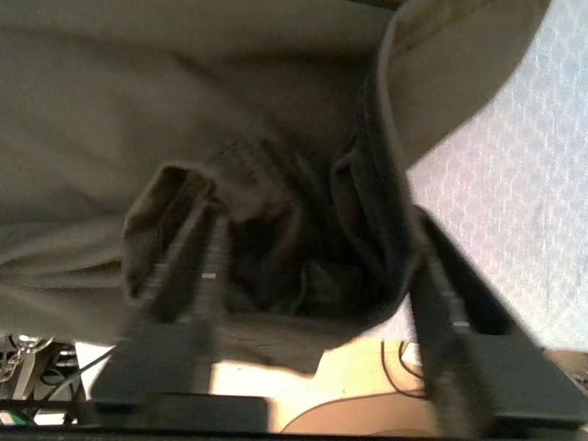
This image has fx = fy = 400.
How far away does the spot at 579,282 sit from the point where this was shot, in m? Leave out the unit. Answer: 0.207
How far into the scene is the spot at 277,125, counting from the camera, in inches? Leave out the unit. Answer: 4.6
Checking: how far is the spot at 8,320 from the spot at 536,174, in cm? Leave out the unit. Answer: 21.3
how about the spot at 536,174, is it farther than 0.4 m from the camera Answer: No
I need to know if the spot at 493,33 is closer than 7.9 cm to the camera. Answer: No
